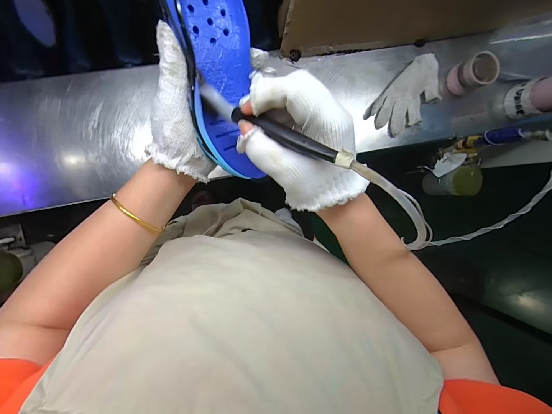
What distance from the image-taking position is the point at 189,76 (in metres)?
0.240

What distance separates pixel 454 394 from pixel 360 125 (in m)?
0.505

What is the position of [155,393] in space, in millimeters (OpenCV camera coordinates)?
(-60, 93, 133)

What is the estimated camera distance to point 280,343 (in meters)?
0.162

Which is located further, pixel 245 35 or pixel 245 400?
pixel 245 35

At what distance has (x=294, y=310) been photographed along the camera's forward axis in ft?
0.604

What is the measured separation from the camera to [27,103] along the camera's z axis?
496 millimetres

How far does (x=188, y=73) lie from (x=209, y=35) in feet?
0.137

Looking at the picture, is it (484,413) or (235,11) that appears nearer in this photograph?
(484,413)

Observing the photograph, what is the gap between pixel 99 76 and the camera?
0.513m

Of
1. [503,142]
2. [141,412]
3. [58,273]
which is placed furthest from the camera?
[503,142]

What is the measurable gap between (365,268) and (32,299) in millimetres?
290

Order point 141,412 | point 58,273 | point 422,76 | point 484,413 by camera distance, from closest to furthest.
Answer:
1. point 141,412
2. point 484,413
3. point 58,273
4. point 422,76

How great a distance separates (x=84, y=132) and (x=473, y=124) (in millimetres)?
825

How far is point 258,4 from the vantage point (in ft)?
1.850

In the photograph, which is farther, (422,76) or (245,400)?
(422,76)

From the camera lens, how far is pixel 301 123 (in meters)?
0.202

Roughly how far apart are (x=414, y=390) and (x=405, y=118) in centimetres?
55.9

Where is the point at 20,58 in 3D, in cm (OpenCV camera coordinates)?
(-51.5, -29.9, 54.0)

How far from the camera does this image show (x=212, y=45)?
0.813ft

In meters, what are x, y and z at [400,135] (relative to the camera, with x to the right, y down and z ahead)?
(0.276, -0.159, 0.591)

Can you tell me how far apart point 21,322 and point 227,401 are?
200 millimetres

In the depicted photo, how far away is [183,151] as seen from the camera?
25.4 centimetres
